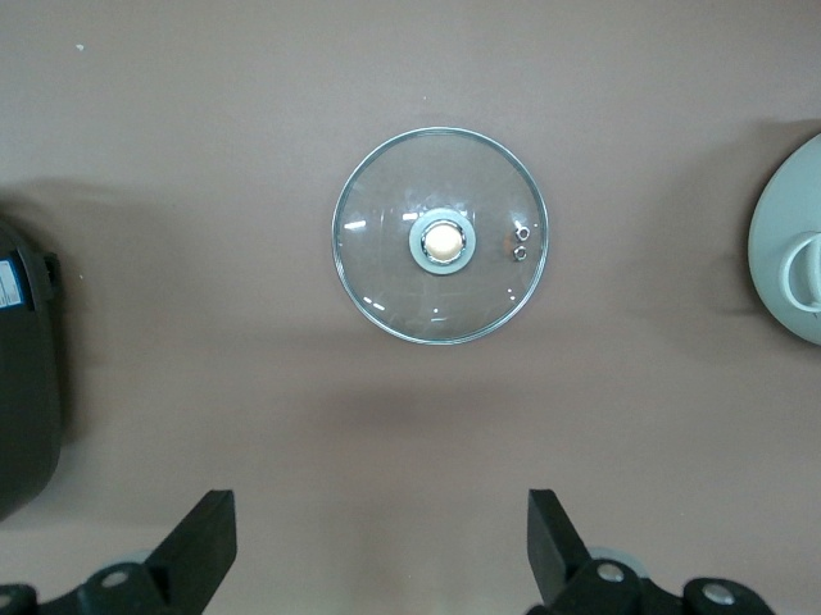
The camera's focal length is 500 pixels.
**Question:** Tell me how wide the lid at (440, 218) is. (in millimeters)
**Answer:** 237 millimeters

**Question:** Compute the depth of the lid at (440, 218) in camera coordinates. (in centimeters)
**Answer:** 53.8 centimeters

